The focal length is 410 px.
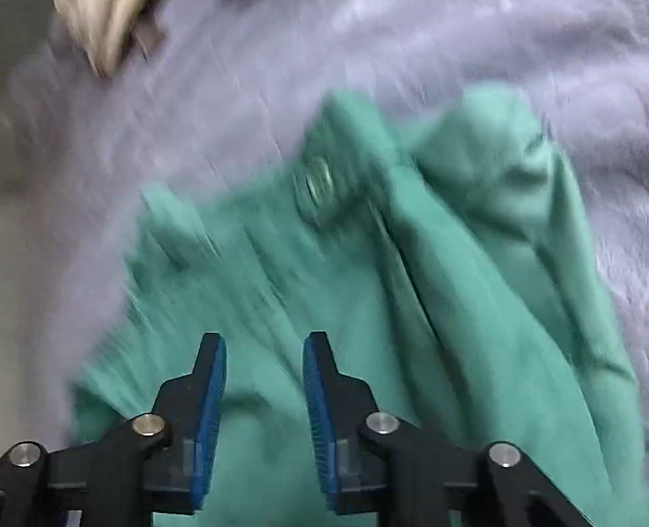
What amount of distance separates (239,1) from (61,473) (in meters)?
0.441

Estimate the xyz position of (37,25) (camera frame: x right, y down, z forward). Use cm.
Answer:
(-105.2, -89.9, 107.7)

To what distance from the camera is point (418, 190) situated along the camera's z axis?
0.177 meters

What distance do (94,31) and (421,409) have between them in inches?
29.43

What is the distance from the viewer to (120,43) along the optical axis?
1.846 ft

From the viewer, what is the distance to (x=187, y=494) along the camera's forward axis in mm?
62

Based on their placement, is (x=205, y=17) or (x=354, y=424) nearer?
(x=354, y=424)

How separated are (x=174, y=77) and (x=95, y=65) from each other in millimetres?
328

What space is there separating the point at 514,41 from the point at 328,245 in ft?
0.502

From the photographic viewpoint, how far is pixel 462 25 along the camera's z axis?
0.194 metres

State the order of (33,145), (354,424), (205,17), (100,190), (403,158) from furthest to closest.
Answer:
(33,145), (100,190), (205,17), (403,158), (354,424)

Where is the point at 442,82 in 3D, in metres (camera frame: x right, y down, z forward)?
(0.067, -0.097, 0.204)

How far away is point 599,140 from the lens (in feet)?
0.477

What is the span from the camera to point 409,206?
172mm

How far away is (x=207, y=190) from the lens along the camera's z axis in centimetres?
34.9

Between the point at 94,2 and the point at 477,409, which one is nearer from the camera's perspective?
the point at 477,409

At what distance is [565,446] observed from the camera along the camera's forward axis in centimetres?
11.7

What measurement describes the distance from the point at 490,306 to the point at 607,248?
6.0cm

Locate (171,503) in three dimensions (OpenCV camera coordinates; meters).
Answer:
(-0.026, 0.044, 0.062)

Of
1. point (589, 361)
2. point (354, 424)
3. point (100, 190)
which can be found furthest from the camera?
point (100, 190)

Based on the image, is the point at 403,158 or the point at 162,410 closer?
the point at 162,410

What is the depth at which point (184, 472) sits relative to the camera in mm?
66

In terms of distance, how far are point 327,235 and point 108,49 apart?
61.1 cm
